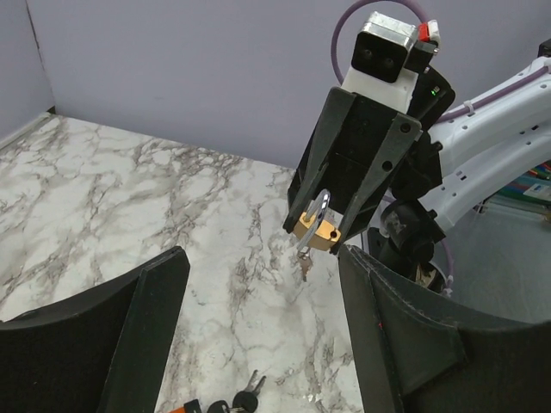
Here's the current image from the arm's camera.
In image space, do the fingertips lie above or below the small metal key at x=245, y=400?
above
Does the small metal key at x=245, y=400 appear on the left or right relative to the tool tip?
left
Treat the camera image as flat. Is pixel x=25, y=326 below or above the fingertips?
below
